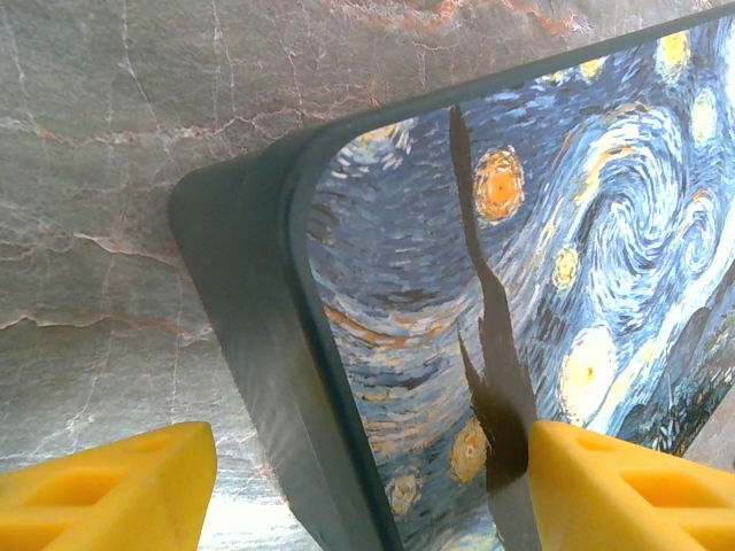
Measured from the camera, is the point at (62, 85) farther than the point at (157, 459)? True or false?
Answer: true
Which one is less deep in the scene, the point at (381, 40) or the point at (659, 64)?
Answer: When the point at (381, 40) and the point at (659, 64) are compared by distance to the camera, the closer is the point at (659, 64).
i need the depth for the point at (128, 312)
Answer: Looking through the camera, the point at (128, 312) is about 11.4 cm away.
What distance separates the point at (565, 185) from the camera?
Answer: From the look of it, the point at (565, 185) is 8.6 cm from the camera.
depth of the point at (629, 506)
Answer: From where the picture was taken, the point at (629, 506) is about 6.0 cm away.
